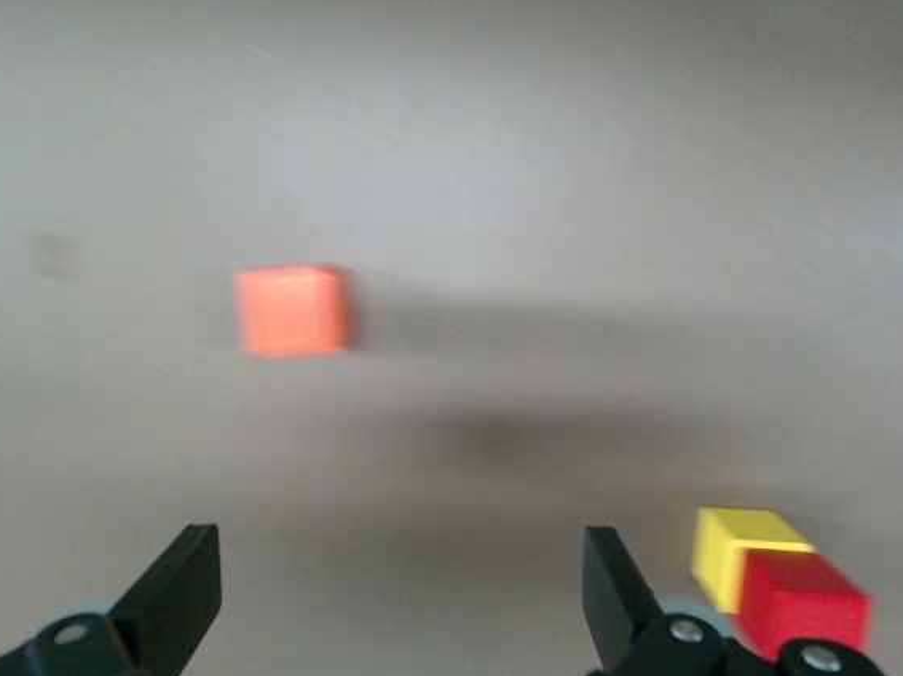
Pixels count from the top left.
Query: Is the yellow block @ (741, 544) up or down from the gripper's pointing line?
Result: Down
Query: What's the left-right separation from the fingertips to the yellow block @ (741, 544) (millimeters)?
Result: Right: 190 millimeters
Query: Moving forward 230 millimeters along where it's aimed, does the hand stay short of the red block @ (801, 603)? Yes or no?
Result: No
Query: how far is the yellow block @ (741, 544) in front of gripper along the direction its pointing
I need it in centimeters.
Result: 19.8 centimeters
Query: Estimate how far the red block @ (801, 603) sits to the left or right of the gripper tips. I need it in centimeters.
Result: Right: 19.6 centimeters
